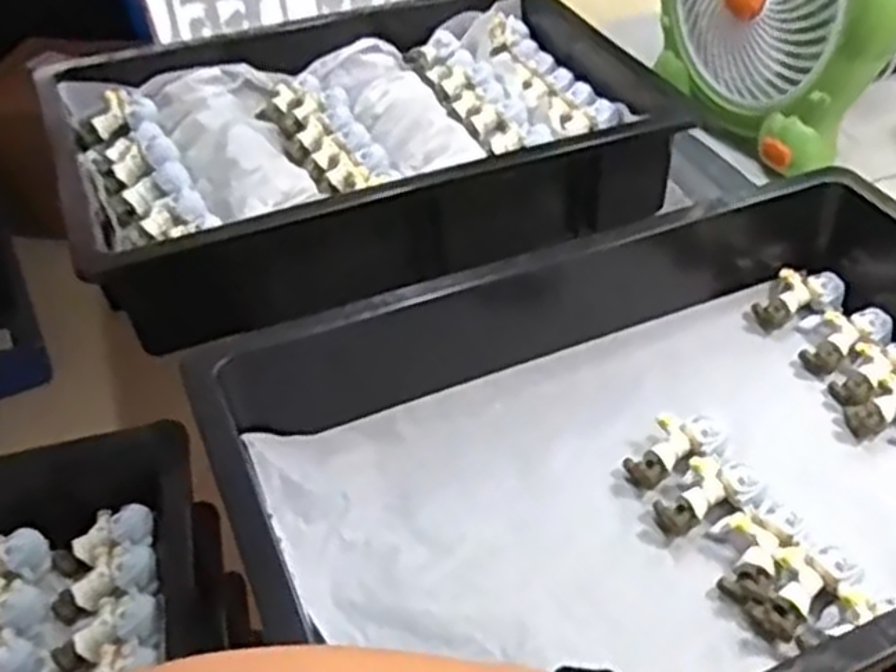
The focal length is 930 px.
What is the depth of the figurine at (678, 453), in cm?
52.1
